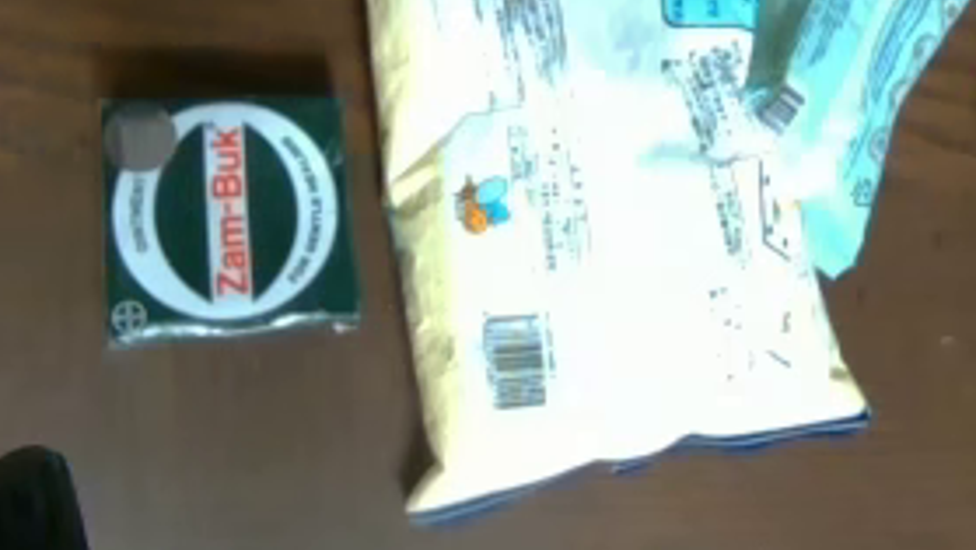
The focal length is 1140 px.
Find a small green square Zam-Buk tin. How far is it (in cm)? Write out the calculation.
Pixel: (229, 166)
Endpoints: (111, 221), (349, 216)
Span in pixels = √((349 - 111)² + (221 - 216)²) = 238 px
Real span ≈ 5.9 cm
Distance from the camera = focal length · real span / span in pixels = 1140 · 5.9 / 238 = 28.3 cm
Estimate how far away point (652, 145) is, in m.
0.304
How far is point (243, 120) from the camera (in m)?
0.297
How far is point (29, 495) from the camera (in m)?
0.086
